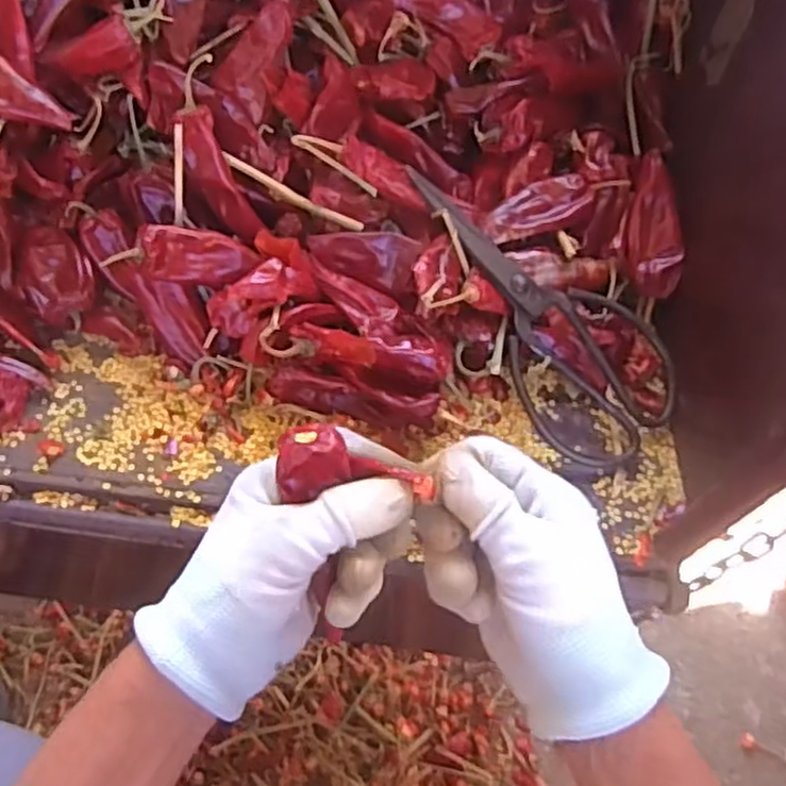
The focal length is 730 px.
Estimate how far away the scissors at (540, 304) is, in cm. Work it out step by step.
Opposite edges: (420, 173), (567, 472)
Real size parallel to the image plane: about 19.3 cm
Size in pixels = sqrt((567 - 420)^2 + (472 - 173)^2) = 333 px
Depth = focal length * real size / size in pixels = 730 * 19.3 / 333 = 42.3 cm
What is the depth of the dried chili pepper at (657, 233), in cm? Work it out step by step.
Opposite edges: (653, 150), (653, 298)
Real size parallel to the image plane: about 9.1 cm
Size in pixels = 298 - 150 = 148 px
Depth = focal length * real size / size in pixels = 730 * 9.1 / 148 = 44.9 cm
